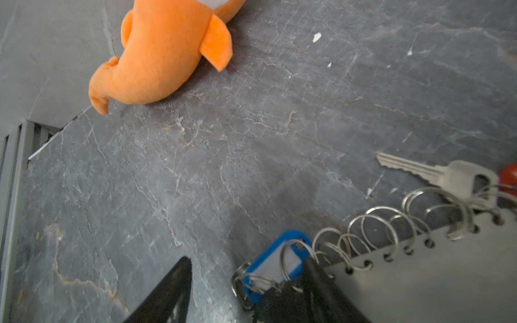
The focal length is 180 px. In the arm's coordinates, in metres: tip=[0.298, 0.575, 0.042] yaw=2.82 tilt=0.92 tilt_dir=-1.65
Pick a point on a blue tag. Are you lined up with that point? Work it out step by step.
Blue tag: pixel (291, 235)
Going straight down, the gripper lands at: (256, 261)
Error right in the picture ≈ 0.024 m
Error up in the picture ≈ 0.014 m
Picture right, in the arm's axes = (cos(yaw), sin(yaw)) = (cos(2.82), sin(2.82)) = (-0.949, 0.316)
Picture up, in the arm's axes = (-sin(yaw), cos(yaw)) = (-0.316, -0.949)
Move = error right × picture right + error up × picture up = 0.024 × (-0.949, 0.316) + 0.014 × (-0.316, -0.949) = (-0.027, -0.006) m
New position = tip + move = (0.298, 0.575) + (-0.027, -0.006) = (0.271, 0.569) m
Distance to move = √((-0.027)² + (-0.006)²) = 0.028 m
Lined up (within 0.02 m)? 0.028 ≥ 0.02, so no
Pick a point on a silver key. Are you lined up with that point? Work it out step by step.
Silver key: pixel (414, 167)
Going straight down, the gripper lands at: (256, 261)
Error right in the picture ≈ 0.099 m
Error up in the picture ≈ 0.049 m
Picture right, in the arm's axes = (cos(yaw), sin(yaw)) = (cos(2.82), sin(2.82)) = (-0.949, 0.316)
Picture up, in the arm's axes = (-sin(yaw), cos(yaw)) = (-0.316, -0.949)
Move = error right × picture right + error up × picture up = 0.099 × (-0.949, 0.316) + 0.049 × (-0.316, -0.949) = (-0.109, -0.015) m
New position = tip + move = (0.298, 0.575) + (-0.109, -0.015) = (0.189, 0.560) m
Distance to move = √((-0.109)² + (-0.015)²) = 0.110 m
Lined up (within 0.02 m)? 0.110 ≥ 0.02, so no
